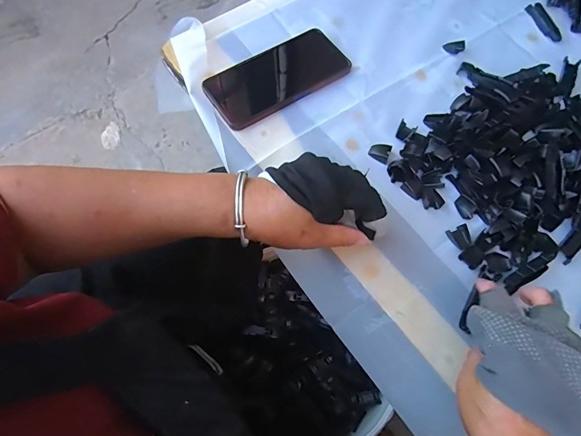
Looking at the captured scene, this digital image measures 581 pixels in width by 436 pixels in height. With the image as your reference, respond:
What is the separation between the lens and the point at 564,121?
1.363 feet

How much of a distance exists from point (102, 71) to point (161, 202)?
896mm

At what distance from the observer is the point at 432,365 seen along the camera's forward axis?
34.0cm

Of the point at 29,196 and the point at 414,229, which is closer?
the point at 29,196

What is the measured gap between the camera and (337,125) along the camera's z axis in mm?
428

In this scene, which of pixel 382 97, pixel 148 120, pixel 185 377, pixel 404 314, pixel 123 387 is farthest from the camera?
pixel 148 120

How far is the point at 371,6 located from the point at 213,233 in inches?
15.41

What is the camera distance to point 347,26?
49.4cm

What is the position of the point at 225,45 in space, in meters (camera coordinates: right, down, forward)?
(-0.079, -0.210, 0.467)

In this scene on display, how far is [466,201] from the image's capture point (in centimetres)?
39.0

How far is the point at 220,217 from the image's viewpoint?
11.88 inches

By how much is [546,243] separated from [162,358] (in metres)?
0.36

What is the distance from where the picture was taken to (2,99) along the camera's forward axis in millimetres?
995

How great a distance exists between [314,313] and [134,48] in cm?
92.1

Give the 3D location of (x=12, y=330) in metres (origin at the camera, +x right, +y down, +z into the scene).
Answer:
(-0.138, 0.056, 0.191)

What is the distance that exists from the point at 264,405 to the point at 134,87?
2.860 ft

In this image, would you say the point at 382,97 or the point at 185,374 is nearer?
the point at 185,374

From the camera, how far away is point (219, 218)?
30.2cm

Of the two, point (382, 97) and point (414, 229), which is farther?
point (382, 97)

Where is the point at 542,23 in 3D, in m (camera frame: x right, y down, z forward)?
(0.328, -0.254, 0.499)

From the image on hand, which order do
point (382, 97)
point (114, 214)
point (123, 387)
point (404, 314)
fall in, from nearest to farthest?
point (123, 387), point (114, 214), point (404, 314), point (382, 97)

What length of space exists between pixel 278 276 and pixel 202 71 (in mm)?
305

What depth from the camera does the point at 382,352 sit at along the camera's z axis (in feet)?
1.18
